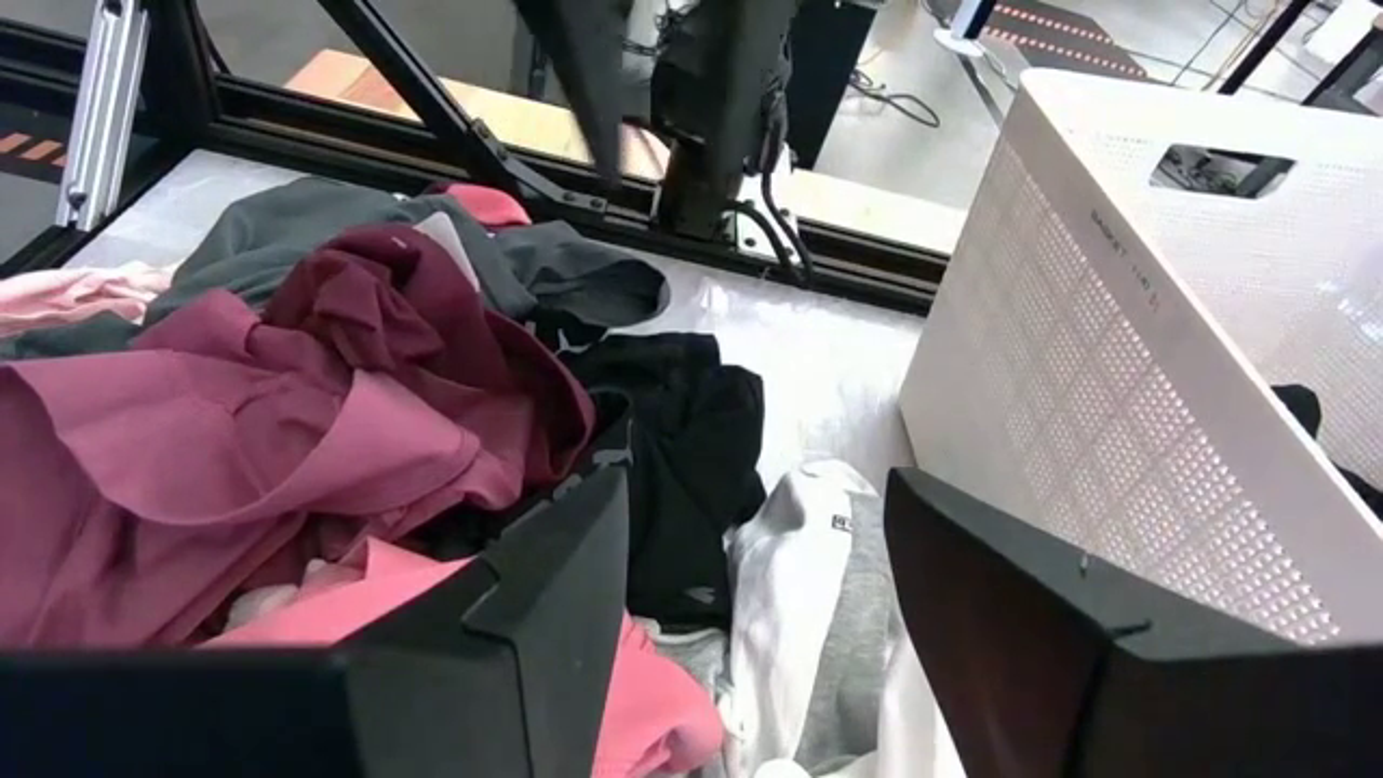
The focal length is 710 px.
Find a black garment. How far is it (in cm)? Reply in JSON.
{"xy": [699, 398], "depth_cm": 38.2}
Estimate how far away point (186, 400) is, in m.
0.240
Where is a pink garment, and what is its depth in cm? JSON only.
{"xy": [46, 294], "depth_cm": 30.3}
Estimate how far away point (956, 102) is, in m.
3.042
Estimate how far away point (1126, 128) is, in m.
0.356
